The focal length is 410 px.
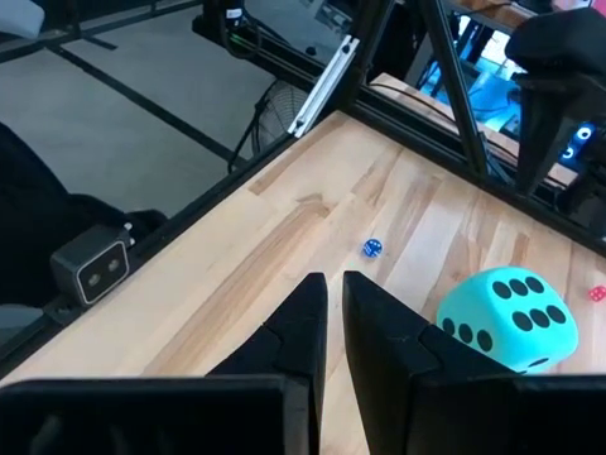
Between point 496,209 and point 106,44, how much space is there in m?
2.282

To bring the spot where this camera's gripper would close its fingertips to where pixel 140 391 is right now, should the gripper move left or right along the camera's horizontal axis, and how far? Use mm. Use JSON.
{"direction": "left", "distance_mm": 25}

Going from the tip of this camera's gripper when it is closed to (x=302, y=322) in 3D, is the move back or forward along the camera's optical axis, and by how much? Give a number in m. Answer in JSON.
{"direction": "back", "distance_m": 0.034}

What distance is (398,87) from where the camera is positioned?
2.311 feet

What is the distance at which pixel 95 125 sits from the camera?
1727 millimetres

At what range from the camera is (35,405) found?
0.109ft

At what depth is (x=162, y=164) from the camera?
5.481 ft

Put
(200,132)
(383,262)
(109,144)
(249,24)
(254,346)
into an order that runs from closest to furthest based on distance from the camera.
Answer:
(254,346) < (383,262) < (249,24) < (109,144) < (200,132)

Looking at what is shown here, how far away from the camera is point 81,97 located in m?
1.828

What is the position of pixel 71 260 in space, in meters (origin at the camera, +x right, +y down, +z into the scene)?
(-0.163, 0.024, 0.289)

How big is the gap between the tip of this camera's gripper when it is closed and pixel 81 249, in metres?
0.252

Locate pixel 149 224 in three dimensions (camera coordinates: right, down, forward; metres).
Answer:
(-0.145, -0.003, 0.387)

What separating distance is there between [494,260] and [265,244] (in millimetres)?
270

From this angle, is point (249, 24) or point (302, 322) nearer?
point (302, 322)

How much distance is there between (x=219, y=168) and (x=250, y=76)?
82.8 centimetres

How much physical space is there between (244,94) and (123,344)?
79.89 inches

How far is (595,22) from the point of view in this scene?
0.706 ft

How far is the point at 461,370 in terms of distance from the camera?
6.1 cm

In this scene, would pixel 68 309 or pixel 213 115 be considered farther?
pixel 213 115

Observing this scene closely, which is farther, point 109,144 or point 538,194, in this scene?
point 109,144

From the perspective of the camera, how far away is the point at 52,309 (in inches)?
12.24

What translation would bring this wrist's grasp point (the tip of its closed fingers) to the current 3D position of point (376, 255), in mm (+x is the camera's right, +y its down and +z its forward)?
(68, 12, 328)

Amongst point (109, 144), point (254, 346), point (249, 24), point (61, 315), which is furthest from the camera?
point (109, 144)

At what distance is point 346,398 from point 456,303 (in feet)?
0.407

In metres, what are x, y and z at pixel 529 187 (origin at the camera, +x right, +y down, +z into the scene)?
(0.149, -0.026, 0.268)

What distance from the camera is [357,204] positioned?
48.6 cm

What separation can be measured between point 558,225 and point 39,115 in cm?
188.9
